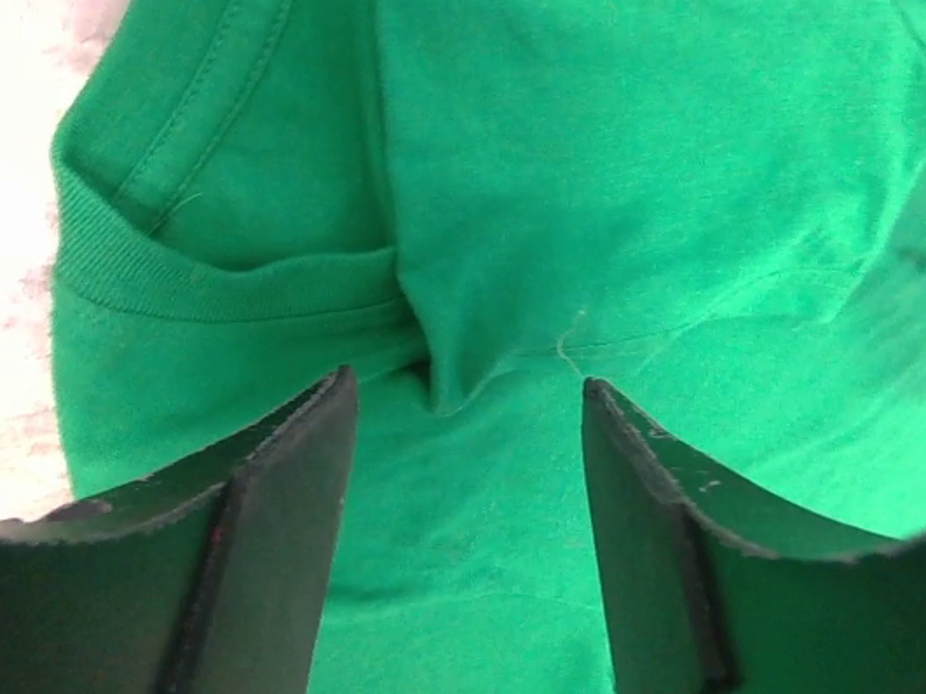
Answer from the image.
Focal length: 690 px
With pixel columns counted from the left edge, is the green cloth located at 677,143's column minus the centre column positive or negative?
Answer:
Positive.
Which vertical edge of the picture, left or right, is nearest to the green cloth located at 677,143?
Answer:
Right.
